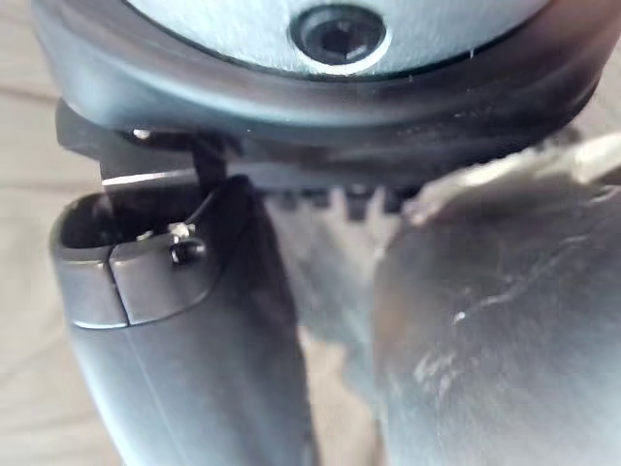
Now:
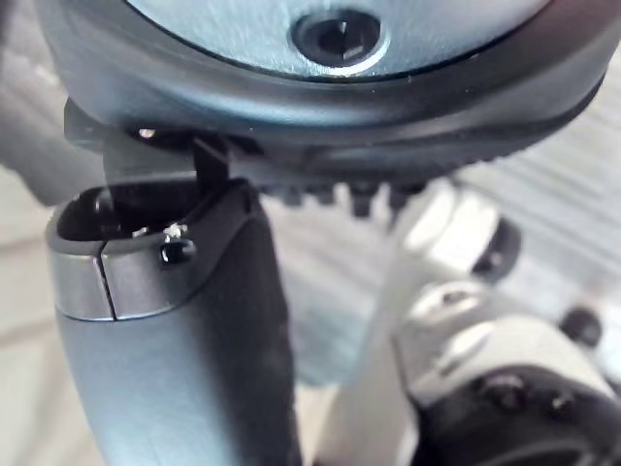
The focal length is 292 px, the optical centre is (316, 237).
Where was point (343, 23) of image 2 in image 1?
moved
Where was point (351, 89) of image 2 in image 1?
moved
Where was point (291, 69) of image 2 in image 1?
moved
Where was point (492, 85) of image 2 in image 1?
on the gripper
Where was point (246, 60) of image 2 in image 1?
moved
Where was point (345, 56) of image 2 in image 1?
moved
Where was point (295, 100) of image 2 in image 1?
moved
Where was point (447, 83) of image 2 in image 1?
on the gripper
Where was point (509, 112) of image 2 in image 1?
on the gripper
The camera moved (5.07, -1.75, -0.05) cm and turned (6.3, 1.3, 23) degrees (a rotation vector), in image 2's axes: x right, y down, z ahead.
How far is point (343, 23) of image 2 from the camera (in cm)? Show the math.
Match in image 1: it moved, so can't triangulate
Depth by eye ≈ 4.7 cm
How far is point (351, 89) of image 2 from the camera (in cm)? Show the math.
Match in image 1: it moved, so can't triangulate
Depth by eye ≈ 5.4 cm
